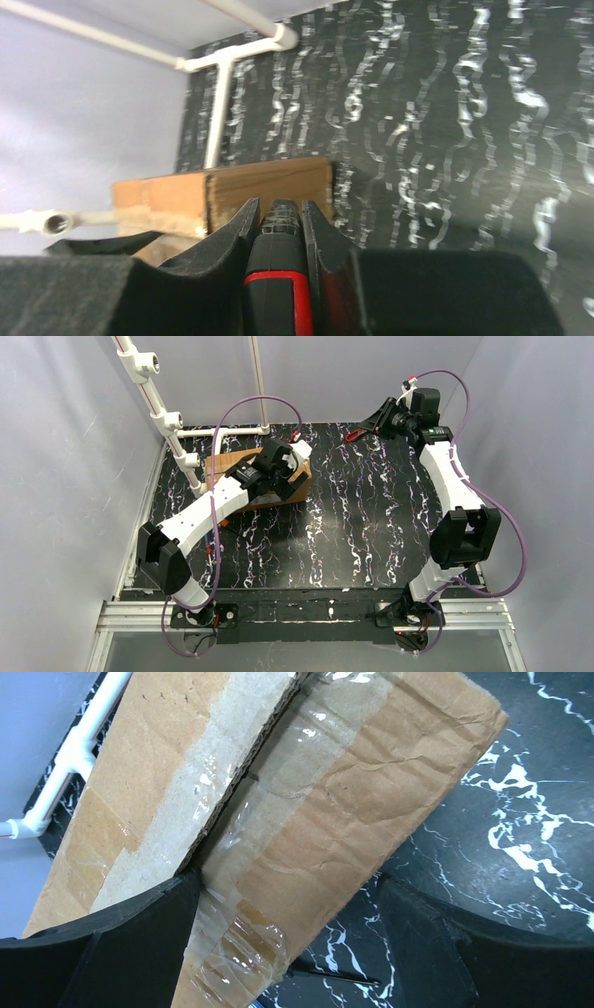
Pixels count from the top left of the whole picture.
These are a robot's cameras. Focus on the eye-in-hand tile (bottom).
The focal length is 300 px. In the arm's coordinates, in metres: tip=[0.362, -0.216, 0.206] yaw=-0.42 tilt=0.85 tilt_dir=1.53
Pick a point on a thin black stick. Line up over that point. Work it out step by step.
Thin black stick: at (337, 978)
Where the gripper would land: (286, 878)
Error right in the picture ≈ -0.019 m (as if seen from straight overhead; perspective puts the point's pixel right of the landing spot)
Error up in the picture ≈ -0.158 m
Picture right, in the arm's axes = (cos(yaw), sin(yaw)) = (cos(-0.42), sin(-0.42)) = (0.913, -0.408)
Picture up, in the arm's axes = (-sin(yaw), cos(yaw)) = (0.408, 0.913)
Move = error right × picture right + error up × picture up = -0.019 × (0.913, -0.408) + (-0.158) × (0.408, 0.913) = (-0.082, -0.137) m
Goal = tip + move = (0.362, -0.216) + (-0.082, -0.137) = (0.280, -0.353) m
Length of the move = √((-0.082)² + (-0.137)²) = 0.160 m
Already lined up (within 0.02 m)? 0.160 ≥ 0.02, so no
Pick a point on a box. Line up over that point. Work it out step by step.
Box: at (337, 806)
Where the gripper would land: (286, 878)
Error right in the picture ≈ 0.031 m
Error up in the picture ≈ 0.036 m
Picture right, in the arm's axes = (cos(yaw), sin(yaw)) = (cos(-0.42), sin(-0.42)) = (0.913, -0.408)
Picture up, in the arm's axes = (-sin(yaw), cos(yaw)) = (0.408, 0.913)
Move = error right × picture right + error up × picture up = 0.031 × (0.913, -0.408) + 0.036 × (0.408, 0.913) = (0.043, 0.020) m
Goal = tip + move = (0.362, -0.216) + (0.043, 0.020) = (0.405, -0.196) m
Length of the move = √(0.043² + 0.020²) = 0.047 m
Already lined up (within 0.02 m)? 0.047 ≥ 0.02, so no
